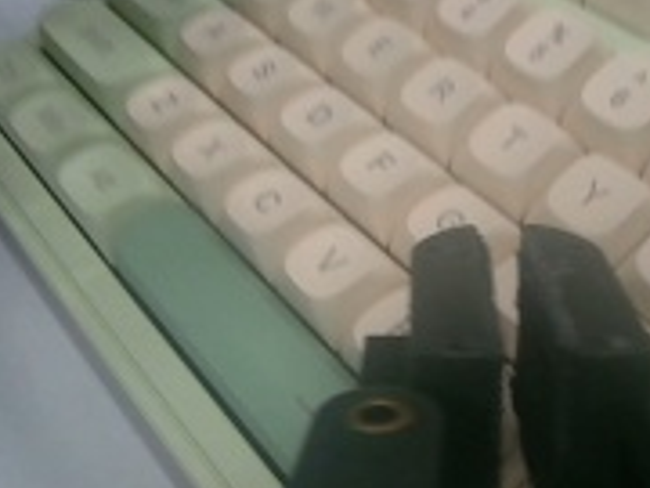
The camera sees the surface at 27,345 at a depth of 17.6 centimeters.
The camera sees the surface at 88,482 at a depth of 15.3 centimeters.
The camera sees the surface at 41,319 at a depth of 17.9 centimeters.
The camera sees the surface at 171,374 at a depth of 13.6 centimeters.
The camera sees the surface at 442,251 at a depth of 9.6 centimeters.
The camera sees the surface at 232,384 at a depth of 12.7 centimeters.
